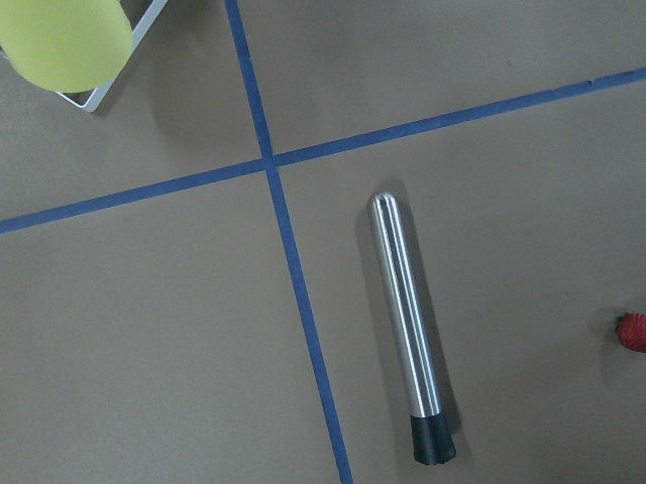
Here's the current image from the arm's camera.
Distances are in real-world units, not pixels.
1. Compute the norm of the vector from the point at (219,390) to the point at (368,167).
around 21.4 centimeters
2. What's the depth of the point at (358,135) in this frame?
around 37.5 centimeters
3. Give me the depth of the point at (163,103).
around 37.3 centimeters
4. What depth would a depth sensor at the camera report for the point at (219,390)?
around 37.4 centimeters
5. camera to the point at (157,294) distance pls
around 37.3 centimeters
